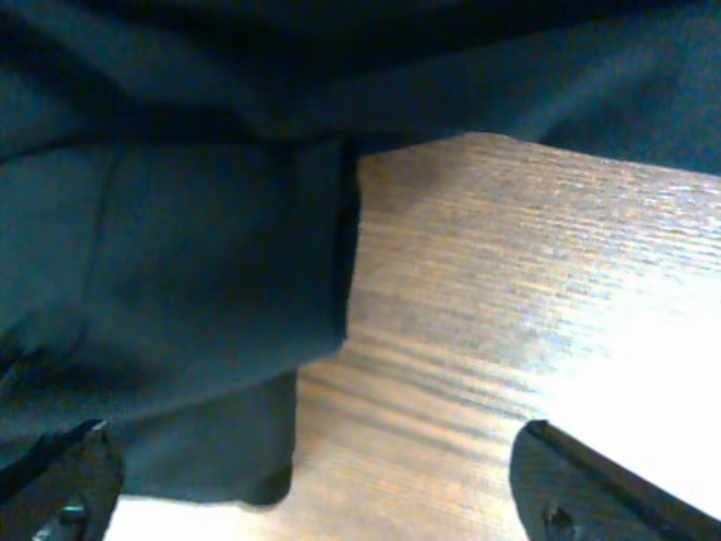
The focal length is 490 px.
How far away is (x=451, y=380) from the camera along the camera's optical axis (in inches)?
6.33

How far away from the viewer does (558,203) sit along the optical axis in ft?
0.451

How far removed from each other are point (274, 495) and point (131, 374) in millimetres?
78

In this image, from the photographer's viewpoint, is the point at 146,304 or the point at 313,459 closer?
the point at 146,304

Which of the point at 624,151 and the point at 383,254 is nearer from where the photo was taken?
the point at 624,151

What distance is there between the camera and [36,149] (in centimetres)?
14.8

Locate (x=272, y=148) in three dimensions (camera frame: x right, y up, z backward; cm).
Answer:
(-2.5, 3.5, -13.6)

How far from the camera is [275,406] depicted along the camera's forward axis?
16.2 cm

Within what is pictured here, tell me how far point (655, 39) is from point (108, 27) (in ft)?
0.482

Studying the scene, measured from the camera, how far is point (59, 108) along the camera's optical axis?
0.148 metres

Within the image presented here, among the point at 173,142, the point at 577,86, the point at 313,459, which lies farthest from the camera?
the point at 313,459

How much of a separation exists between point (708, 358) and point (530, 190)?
0.216 ft

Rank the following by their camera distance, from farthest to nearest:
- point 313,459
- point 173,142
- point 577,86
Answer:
point 313,459
point 173,142
point 577,86

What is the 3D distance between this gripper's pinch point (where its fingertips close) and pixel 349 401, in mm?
79

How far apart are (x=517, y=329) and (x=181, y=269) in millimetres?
101

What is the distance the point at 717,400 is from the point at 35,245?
0.213 meters

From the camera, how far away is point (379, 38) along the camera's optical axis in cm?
12.9

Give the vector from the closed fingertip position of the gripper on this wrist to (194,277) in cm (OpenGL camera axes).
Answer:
(-3.8, 3.3, -4.1)

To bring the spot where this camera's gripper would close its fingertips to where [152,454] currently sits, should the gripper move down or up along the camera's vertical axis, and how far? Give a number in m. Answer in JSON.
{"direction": "down", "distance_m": 0.029}

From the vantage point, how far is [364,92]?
0.130 meters

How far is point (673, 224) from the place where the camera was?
133 millimetres

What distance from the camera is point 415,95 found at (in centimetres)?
12.6

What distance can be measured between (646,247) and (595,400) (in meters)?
0.048

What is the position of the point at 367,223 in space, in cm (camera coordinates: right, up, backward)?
(0.2, 1.5, -15.2)

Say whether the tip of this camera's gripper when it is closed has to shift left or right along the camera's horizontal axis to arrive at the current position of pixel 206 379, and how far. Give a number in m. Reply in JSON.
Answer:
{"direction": "left", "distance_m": 0.035}

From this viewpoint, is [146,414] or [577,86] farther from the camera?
[146,414]

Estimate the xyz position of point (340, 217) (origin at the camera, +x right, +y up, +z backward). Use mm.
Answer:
(-6, 14, -127)
